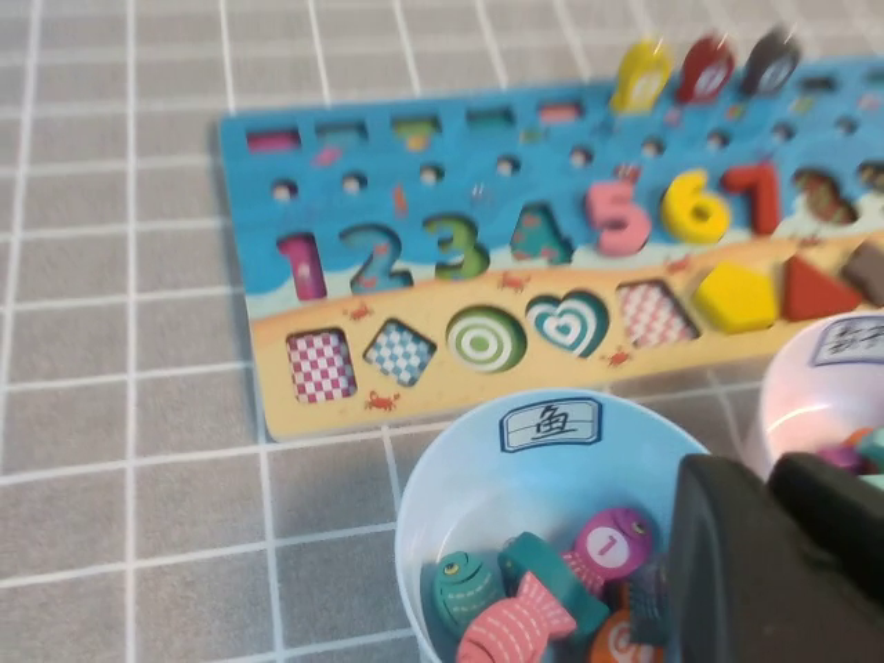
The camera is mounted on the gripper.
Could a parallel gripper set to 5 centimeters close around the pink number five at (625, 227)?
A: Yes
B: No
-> A
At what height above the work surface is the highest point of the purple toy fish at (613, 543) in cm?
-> 1.6 centimeters
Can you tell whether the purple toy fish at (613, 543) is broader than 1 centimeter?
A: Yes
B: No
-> A
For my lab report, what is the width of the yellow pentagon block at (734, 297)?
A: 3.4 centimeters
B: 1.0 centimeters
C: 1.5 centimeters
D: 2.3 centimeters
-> A
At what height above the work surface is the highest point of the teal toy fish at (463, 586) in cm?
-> 1.6 centimeters
